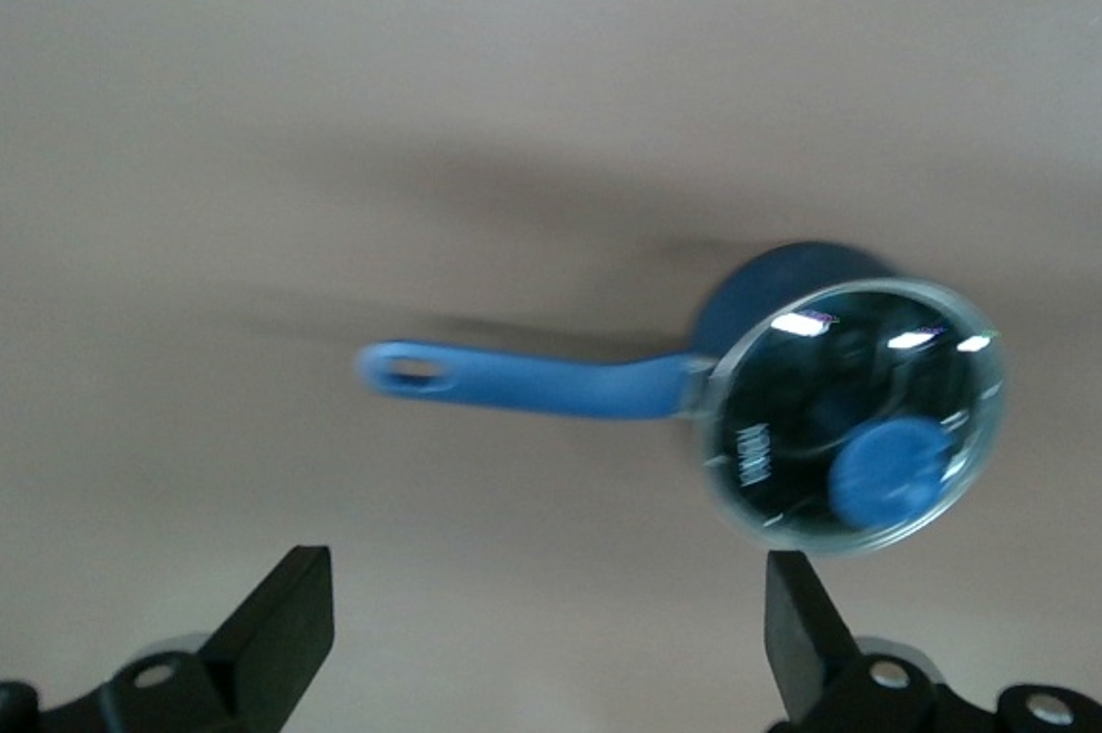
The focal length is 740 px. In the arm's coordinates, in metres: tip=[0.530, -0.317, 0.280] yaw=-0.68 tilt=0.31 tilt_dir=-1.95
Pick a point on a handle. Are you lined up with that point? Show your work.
Handle: at (422, 371)
Spot straight below the gripper: (532, 207)
Gap right in the picture: about -0.059 m
Gap up in the picture: about -0.059 m
Picture right, in the arm's axes = (cos(yaw), sin(yaw)) = (cos(-0.68), sin(-0.68)) = (0.778, -0.629)
Picture up, in the arm's axes = (-sin(yaw), cos(yaw)) = (0.629, 0.778)
Move = gap right * picture right + gap up * picture up = -0.059 * (0.778, -0.629) + (-0.059) * (0.629, 0.778) = (-0.083, -0.009) m
New position = tip + move = (0.530, -0.317) + (-0.083, -0.009) = (0.447, -0.326) m
Distance to move = sqrt((-0.083)^2 + (-0.009)^2) = 0.083 m
Lined up (within 0.02 m)? 0.083 >= 0.02, so no
